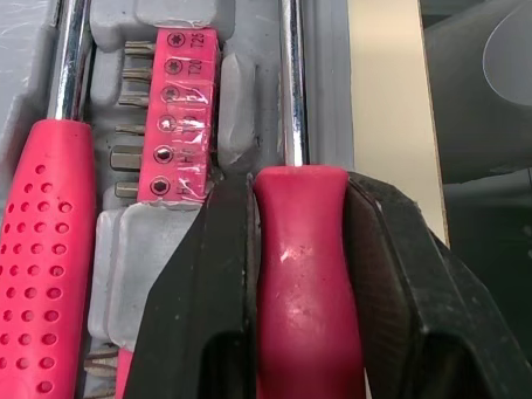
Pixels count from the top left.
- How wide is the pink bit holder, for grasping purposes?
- 1.6 cm
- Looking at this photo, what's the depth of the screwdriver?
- 11.1 cm
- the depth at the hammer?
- 10.3 cm
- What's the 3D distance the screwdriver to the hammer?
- 6.8 cm
